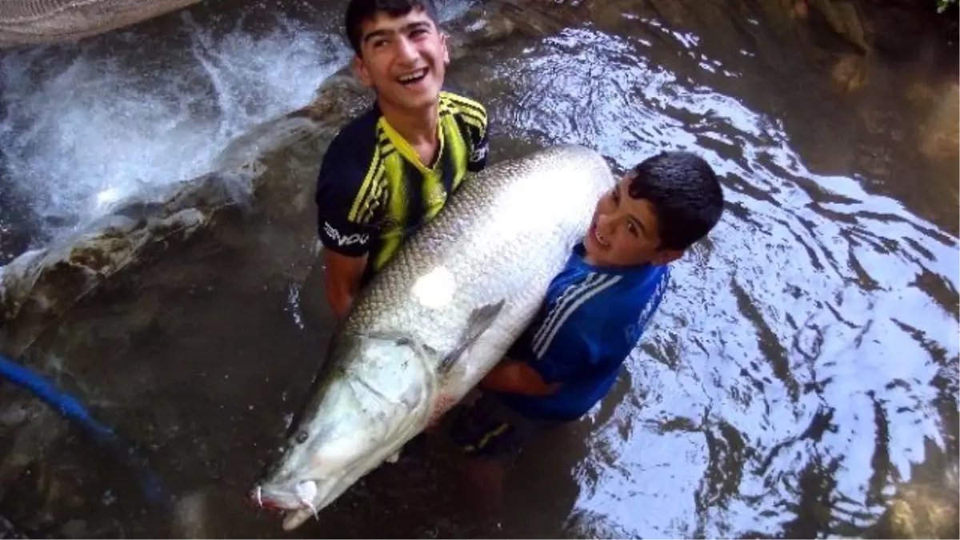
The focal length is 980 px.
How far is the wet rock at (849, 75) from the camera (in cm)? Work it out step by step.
Opposite edges: (830, 73), (868, 73)
Actual size ≈ 18.4 cm
Apparent size = 868 − 830 = 38 px
Depth = focal length × actual size / apparent size = 980 × 18.4 / 38 = 474.5 cm
